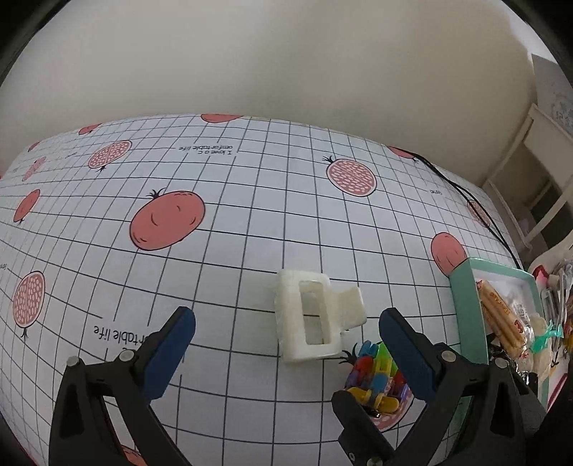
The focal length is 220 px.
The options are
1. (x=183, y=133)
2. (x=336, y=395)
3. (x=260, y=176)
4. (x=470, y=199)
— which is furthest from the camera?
(x=470, y=199)

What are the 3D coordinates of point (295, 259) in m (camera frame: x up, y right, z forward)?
(-0.010, 0.007, 0.164)

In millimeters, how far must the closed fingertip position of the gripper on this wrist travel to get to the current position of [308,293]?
26

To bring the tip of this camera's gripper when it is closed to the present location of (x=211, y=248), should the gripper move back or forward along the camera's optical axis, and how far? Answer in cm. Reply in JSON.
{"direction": "forward", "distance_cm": 2.8}

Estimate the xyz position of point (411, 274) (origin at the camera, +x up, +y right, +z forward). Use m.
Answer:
(-0.025, 0.113, 0.173)

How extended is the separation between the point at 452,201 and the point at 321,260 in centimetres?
26.2

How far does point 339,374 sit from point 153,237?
0.563 feet

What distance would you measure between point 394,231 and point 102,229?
0.922ft

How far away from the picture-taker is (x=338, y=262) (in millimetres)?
169

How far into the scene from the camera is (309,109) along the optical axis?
345 millimetres

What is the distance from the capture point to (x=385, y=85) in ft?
0.931

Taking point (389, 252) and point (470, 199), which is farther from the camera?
point (470, 199)

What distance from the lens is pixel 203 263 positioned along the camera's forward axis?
15.1cm

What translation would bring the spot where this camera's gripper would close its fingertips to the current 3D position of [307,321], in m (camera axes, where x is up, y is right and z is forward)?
(-0.015, 0.015, 0.009)

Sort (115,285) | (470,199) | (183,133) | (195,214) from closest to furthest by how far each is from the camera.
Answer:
(115,285), (195,214), (183,133), (470,199)

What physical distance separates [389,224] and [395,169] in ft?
0.389

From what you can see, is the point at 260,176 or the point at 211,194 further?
the point at 260,176

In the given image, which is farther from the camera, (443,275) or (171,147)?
(171,147)

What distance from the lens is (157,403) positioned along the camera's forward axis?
0.301ft

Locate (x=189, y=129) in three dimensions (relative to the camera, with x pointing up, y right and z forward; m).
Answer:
(0.160, -0.132, 0.251)

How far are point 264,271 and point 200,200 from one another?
0.089 meters

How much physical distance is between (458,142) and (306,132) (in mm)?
367

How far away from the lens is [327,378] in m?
0.119

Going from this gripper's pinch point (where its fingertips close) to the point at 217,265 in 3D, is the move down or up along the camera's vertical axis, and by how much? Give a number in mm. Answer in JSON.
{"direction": "up", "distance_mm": 21}

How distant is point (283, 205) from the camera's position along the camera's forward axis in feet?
0.634

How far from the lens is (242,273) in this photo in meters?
0.152

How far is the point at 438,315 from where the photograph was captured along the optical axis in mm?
154
